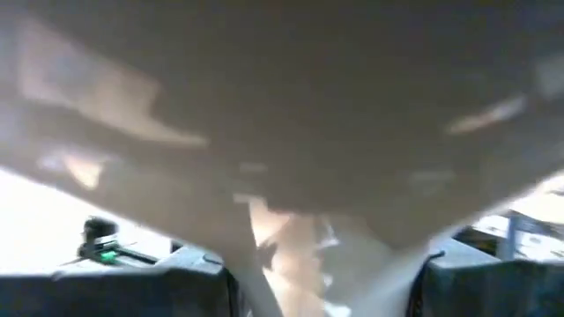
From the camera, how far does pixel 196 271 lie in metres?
0.050

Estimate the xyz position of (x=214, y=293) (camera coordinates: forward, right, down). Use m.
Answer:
(0.054, -0.012, 0.026)

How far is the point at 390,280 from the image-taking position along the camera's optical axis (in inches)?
2.77

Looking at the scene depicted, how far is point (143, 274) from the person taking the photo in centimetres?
3.5

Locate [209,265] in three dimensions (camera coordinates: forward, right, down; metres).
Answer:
(0.057, -0.014, 0.022)

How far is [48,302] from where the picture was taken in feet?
0.117

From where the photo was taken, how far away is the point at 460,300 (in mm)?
51

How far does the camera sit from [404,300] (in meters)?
0.072

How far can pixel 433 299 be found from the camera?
5.9cm

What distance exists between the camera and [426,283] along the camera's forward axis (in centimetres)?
6.1

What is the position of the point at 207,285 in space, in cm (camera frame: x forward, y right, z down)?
(5.1, -1.3, 2.3)

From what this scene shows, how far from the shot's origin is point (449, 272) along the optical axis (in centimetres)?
5.4
